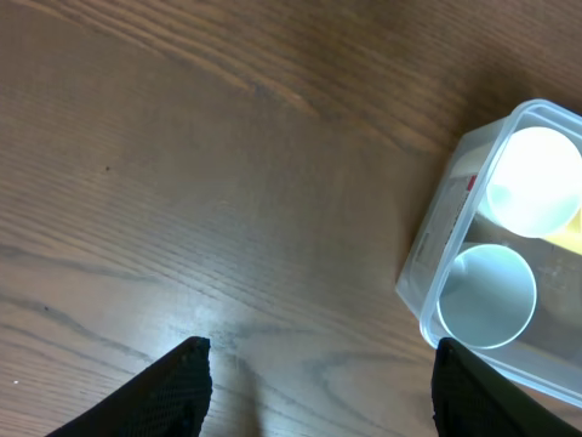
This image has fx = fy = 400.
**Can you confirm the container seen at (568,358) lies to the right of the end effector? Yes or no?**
yes

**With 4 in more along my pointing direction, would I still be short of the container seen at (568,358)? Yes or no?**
yes

